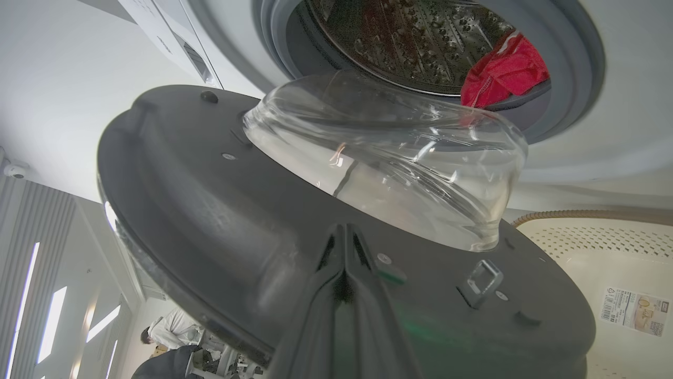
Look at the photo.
Which has the larger distance to the camera, the point at (333, 54) or the point at (545, 200)? point at (545, 200)
Which has the larger distance to the camera, the point at (615, 176) or the point at (624, 222)? point at (624, 222)
Let me know the depth of the point at (536, 179). Give it in mm. Leave out the unit. 401
What depth would a depth sensor at the camera report for the point at (615, 226), in mm? Leave out the unit. 364
What's the spatial distance between the point at (333, 54) and the point at (536, 179), in mm? Leave out the unit. 363
I'm wondering how far the point at (545, 200) is from the point at (615, 226). Give it in mm. Leave out the unit. 108
distance from the point at (615, 176) to the point at (624, 222), in mm? Leave out the unit. 111
